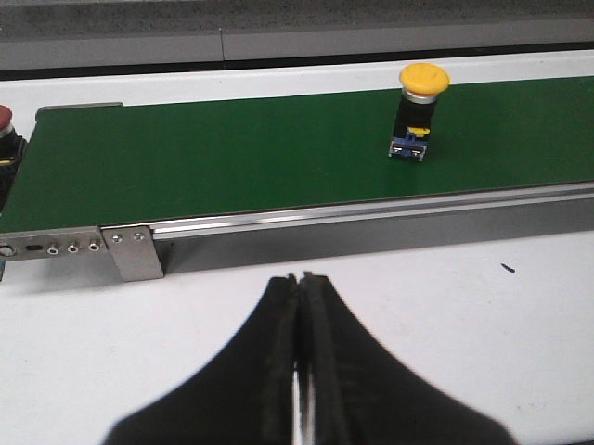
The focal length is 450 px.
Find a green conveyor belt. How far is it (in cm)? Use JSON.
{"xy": [114, 164], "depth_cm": 37.9}
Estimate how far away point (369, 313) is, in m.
0.37
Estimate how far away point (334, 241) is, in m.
0.42
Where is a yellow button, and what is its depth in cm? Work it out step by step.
Pixel: (425, 79)
Opposite edges: (400, 79), (449, 79)
Size in pixels = 449 - 400 = 49 px
Physical size ~ 3.7 cm
Distance from the camera = focal length * physical size / size in pixels = 450 * 3.7 / 49 = 34.0 cm
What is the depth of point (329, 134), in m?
0.41
